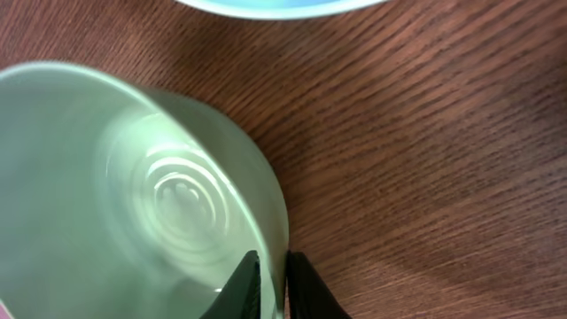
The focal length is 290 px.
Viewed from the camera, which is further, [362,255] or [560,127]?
[362,255]

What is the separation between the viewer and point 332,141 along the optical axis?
101mm

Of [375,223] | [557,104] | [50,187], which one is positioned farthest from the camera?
[50,187]

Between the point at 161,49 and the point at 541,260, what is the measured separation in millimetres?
152

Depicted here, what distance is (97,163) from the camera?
131 millimetres

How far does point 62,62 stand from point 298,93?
115 millimetres

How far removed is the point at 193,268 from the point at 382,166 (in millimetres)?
100

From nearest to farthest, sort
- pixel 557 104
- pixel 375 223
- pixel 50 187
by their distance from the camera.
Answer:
pixel 557 104, pixel 375 223, pixel 50 187

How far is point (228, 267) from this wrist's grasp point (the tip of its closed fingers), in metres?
0.045

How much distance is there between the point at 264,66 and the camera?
0.103 meters

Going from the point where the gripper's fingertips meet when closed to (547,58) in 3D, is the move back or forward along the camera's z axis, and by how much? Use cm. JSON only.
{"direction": "back", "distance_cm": 1.8}

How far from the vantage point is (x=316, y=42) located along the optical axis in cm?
9.5

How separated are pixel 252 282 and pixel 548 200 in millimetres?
90

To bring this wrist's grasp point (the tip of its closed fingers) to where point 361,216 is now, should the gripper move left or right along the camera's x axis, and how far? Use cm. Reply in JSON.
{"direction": "right", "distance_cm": 3.0}

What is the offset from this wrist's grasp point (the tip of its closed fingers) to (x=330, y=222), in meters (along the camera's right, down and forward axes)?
(0.019, -0.010, 0.015)

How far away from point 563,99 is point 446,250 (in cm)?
5.5

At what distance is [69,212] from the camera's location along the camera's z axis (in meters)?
0.131

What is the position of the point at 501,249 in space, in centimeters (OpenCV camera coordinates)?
(7.2, 3.0, 9.2)

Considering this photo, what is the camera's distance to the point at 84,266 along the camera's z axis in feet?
0.437

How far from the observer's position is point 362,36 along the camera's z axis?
3.54 inches

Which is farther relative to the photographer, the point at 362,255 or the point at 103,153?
the point at 103,153

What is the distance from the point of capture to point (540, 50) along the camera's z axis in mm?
77

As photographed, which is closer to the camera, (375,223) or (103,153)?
(375,223)

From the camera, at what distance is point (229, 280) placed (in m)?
0.071

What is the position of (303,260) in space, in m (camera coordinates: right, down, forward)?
(0.006, 0.030, 0.083)

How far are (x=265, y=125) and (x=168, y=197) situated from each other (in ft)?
0.189

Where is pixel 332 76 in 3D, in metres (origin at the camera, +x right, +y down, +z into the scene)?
(0.017, -0.027, 0.096)
